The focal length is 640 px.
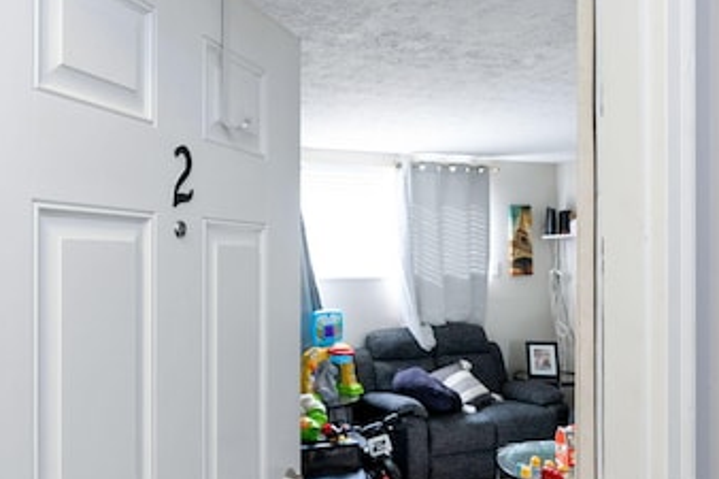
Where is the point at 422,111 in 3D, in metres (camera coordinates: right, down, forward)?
(0.35, -0.74, 3.89)

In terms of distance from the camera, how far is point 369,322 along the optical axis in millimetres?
5164

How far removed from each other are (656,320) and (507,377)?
16.0 feet

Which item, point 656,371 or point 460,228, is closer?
point 656,371

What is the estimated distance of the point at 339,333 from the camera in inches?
180

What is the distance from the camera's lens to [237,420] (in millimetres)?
1082

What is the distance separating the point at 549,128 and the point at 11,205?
164 inches

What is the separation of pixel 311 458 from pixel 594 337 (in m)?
2.67

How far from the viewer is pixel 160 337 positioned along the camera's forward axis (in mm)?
879

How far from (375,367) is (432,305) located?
788mm

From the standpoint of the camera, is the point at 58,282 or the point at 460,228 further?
the point at 460,228

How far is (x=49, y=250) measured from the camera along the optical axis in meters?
0.70

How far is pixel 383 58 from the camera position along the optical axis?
9.46 feet

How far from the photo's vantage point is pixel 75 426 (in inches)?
28.4

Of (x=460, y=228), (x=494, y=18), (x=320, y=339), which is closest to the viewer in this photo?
(x=494, y=18)

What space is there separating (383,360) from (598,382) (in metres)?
4.15

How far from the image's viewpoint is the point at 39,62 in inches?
27.5

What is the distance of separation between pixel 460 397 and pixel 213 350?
392cm

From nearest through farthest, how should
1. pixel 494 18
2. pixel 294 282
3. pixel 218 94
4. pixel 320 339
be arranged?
pixel 218 94
pixel 294 282
pixel 494 18
pixel 320 339

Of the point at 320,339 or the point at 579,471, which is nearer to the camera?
the point at 579,471

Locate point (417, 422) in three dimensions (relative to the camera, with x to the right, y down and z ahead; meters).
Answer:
(0.39, 1.26, 4.30)

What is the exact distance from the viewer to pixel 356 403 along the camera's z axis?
14.4 ft

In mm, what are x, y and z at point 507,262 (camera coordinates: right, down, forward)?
(1285, 227, 5784)
